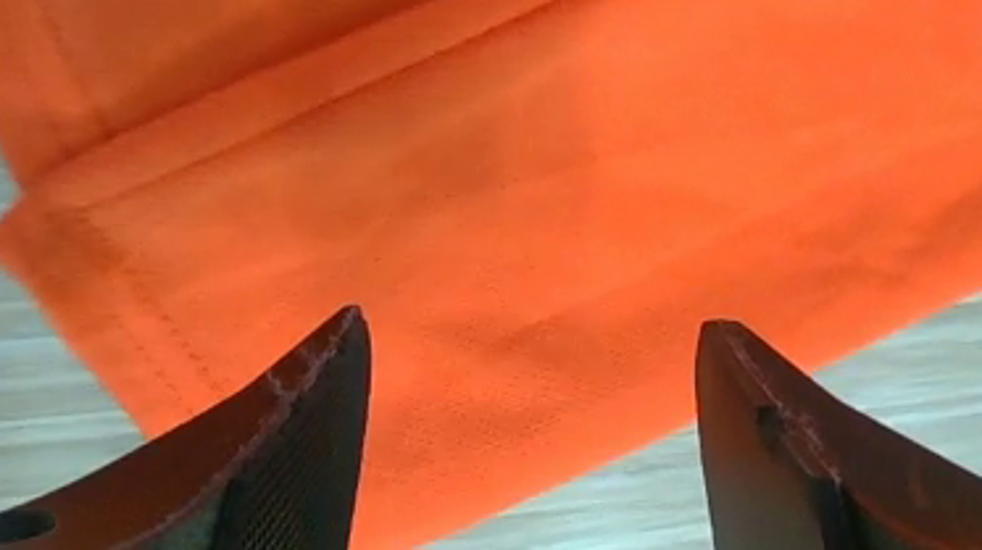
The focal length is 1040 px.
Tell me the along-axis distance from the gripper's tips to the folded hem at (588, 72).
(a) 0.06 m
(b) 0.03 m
a
